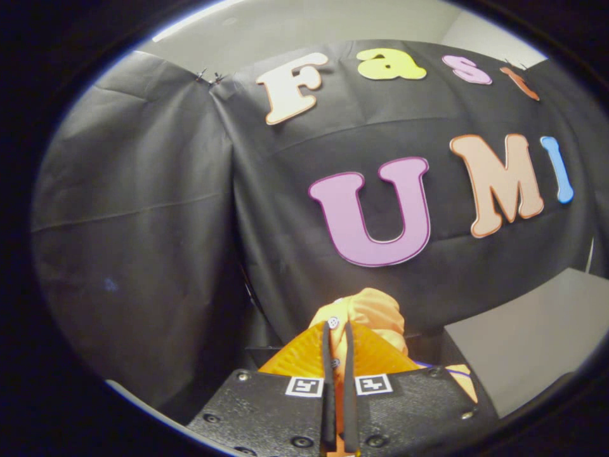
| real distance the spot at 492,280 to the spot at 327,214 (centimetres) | 54.4 |
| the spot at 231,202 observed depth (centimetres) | 55.6 |
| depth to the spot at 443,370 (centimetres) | 4.9 |
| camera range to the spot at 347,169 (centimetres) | 51.5 |
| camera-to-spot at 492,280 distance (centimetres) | 39.9 |
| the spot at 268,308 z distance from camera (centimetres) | 56.8 |
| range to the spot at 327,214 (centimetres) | 55.4 |
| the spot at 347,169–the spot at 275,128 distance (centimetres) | 26.8 |
